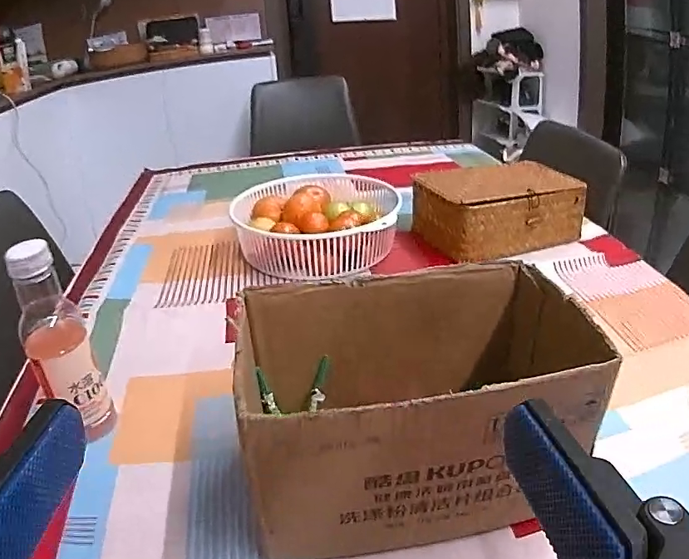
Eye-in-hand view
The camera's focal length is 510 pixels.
Find a closed woven box and give the pixel. It may not be in the frame, in which case answer 'missing'.
Answer: (x=499, y=208)
pixel (x=326, y=193) further from lens than pixel (x=610, y=129)
Reply YES or NO.
Answer: NO
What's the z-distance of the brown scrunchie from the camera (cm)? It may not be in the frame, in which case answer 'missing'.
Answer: missing
Does the camera see pixel (x=604, y=38) at a greater distance than the open cardboard box at (x=417, y=441)? Reply YES or NO. It may not be in the frame, in which case answer 'missing'.
Answer: YES
